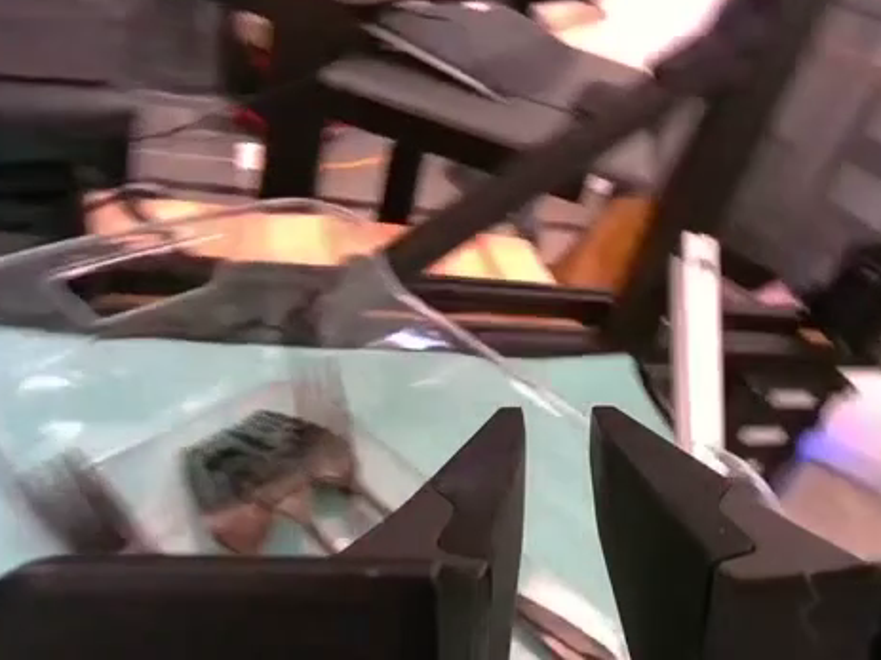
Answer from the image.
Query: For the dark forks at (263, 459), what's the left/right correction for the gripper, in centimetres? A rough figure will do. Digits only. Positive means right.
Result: -12
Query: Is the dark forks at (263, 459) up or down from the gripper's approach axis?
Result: down
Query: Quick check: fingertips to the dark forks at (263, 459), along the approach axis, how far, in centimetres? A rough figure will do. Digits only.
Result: 15
